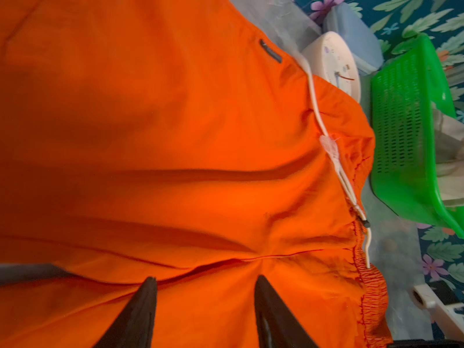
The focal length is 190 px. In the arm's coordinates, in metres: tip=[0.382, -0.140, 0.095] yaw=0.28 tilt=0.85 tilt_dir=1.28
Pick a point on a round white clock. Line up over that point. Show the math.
Round white clock: pixel (327, 53)
Where the gripper would land: (159, 264)
Gap right in the picture ≈ 0.254 m
Gap up in the picture ≈ 0.276 m
Picture right, in the arm's axes = (cos(yaw), sin(yaw)) = (cos(0.28), sin(0.28)) = (0.961, 0.276)
Picture up, in the arm's axes = (-sin(yaw), cos(yaw)) = (-0.276, 0.961)
Move = gap right · picture right + gap up · picture up = 0.254 · (0.961, 0.276) + 0.276 · (-0.276, 0.961) = (0.168, 0.335) m
Goal = tip + move = (0.382, -0.140) + (0.168, 0.335) = (0.550, 0.195) m
Length of the move = √(0.168² + 0.335²) = 0.375 m
Lined up to begin with (within 0.02 m)? 0.375 ≥ 0.02, so no
